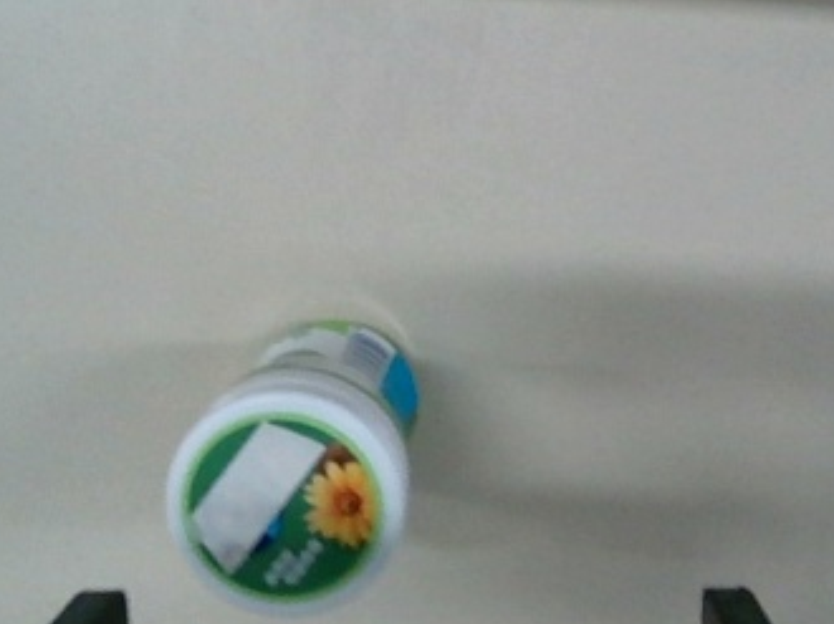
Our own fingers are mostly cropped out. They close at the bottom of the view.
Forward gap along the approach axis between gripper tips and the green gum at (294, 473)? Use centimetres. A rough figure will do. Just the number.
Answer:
5
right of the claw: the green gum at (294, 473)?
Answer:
No
